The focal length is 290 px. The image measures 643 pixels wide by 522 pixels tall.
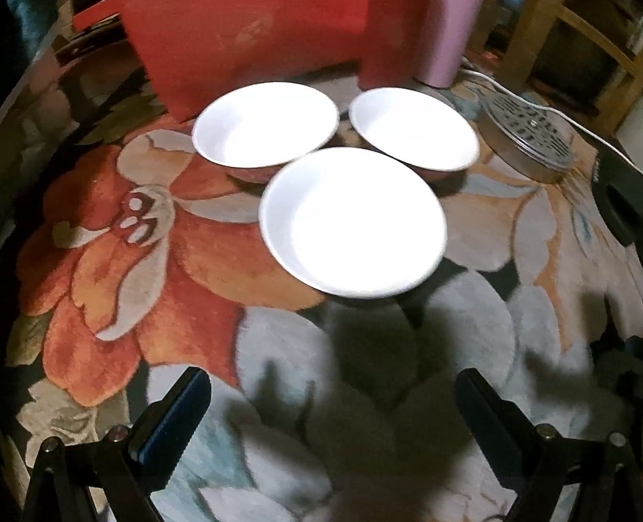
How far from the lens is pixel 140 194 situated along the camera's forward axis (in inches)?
9.28

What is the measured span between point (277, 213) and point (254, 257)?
4.7 cm

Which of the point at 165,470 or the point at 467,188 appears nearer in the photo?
the point at 165,470

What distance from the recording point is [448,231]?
225 mm

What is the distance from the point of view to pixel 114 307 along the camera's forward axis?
0.615 feet

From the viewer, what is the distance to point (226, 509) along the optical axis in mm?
130

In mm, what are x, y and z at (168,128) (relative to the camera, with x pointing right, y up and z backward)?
(-175, 155, -279)

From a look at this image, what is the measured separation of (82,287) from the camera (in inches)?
7.61

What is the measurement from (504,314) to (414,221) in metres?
0.105

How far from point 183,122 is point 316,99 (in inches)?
6.53

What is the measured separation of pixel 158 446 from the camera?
0.204ft

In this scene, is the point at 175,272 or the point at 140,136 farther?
the point at 140,136

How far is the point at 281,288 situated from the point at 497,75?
481 millimetres

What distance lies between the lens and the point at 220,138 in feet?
0.734

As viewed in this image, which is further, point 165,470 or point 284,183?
point 284,183

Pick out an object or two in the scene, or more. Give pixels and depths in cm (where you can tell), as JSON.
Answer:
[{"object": "pink bottle", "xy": [446, 27]}, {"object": "flowered tablecloth", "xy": [112, 265], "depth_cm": 20.3}, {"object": "red bag", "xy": [241, 32]}]

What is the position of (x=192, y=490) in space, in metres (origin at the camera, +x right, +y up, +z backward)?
(-0.088, -0.146, -0.134)

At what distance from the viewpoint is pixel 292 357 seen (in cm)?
17.9
